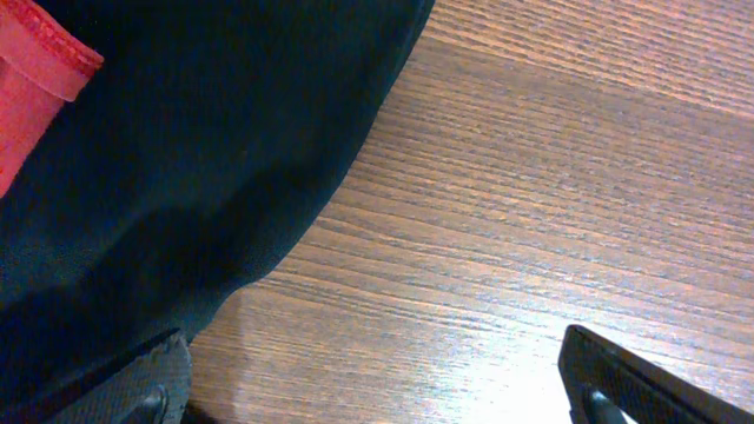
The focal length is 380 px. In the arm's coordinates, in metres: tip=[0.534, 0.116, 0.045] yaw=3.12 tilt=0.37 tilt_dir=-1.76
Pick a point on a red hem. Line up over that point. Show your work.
Red hem: pixel (35, 59)
Going straight down, the gripper lands at: (366, 289)
Offset right in the picture ≈ -0.090 m
Offset up in the picture ≈ 0.073 m
Picture right, in the arm's axes = (cos(yaw), sin(yaw)) = (cos(3.12), sin(3.12)) = (-1.000, 0.022)
Picture up, in the arm's axes = (-sin(yaw), cos(yaw)) = (-0.022, -1.000)
Move = offset right × picture right + offset up × picture up = -0.090 × (-1.000, 0.022) + 0.073 × (-0.022, -1.000) = (0.088, -0.075) m
New position = tip + move = (0.534, 0.116) + (0.088, -0.075) = (0.622, 0.041) m
Length of the move = √(0.088² + (-0.075)²) = 0.116 m
Already lined up (within 0.02 m)? 0.116 ≥ 0.02, so no
